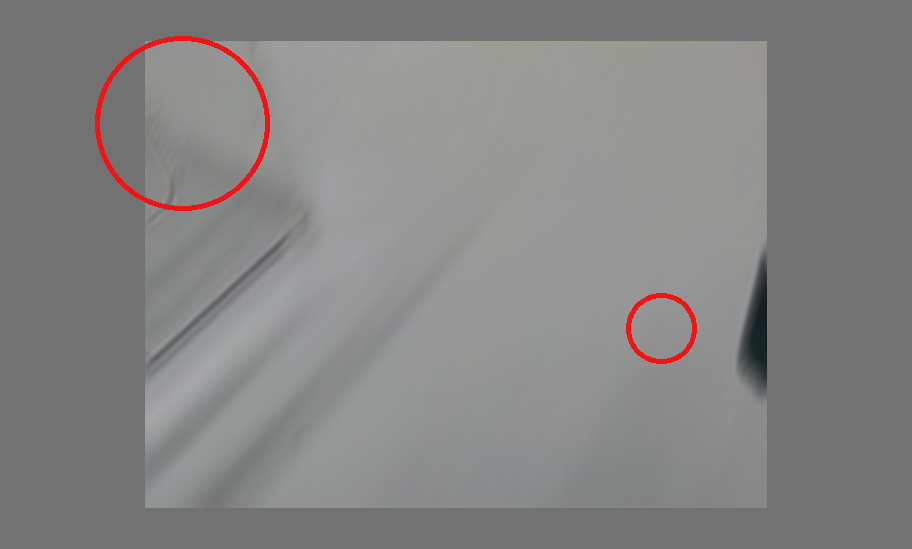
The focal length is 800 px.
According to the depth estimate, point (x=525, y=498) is 15 centimetres from the camera.
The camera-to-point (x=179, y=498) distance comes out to 16 centimetres.
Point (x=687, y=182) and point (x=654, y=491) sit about 8 centimetres from each other.
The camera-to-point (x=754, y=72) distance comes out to 23 centimetres.
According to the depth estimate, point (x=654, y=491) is 15 centimetres from the camera.
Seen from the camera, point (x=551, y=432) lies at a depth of 16 centimetres.
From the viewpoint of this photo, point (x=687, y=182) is 20 centimetres away.
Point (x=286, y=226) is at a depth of 20 centimetres.
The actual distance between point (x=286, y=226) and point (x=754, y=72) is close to 13 centimetres.
